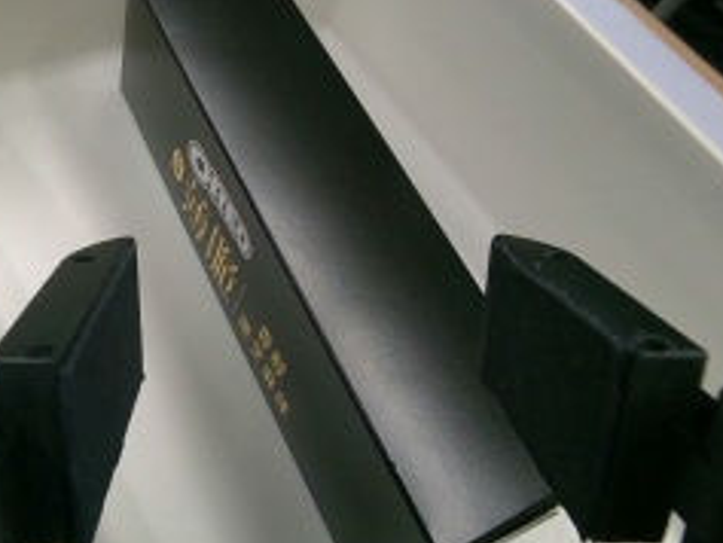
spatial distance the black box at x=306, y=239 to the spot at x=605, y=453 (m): 0.105
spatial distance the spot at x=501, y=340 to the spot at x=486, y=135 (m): 0.180
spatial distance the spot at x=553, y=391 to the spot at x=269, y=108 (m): 0.128
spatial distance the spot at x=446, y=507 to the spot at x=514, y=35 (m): 0.166
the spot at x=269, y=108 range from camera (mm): 187
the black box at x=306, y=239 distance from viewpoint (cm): 17.0
